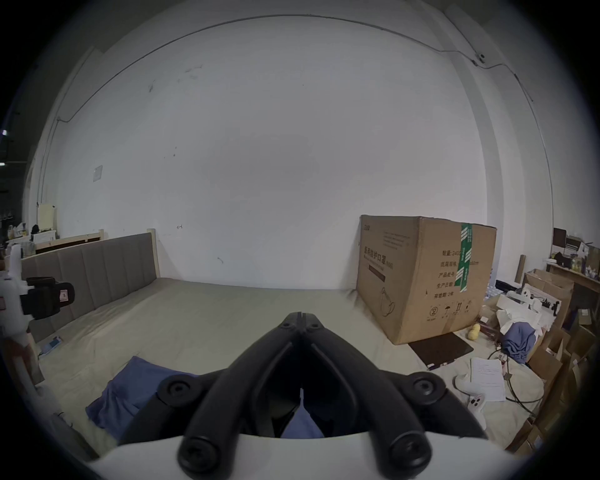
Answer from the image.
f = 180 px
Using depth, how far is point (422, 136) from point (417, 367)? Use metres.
roughly 1.477m
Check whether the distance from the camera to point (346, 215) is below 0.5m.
no
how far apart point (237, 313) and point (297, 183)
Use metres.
roughly 0.817m
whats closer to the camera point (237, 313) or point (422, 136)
point (237, 313)
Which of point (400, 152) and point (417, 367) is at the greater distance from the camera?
point (400, 152)
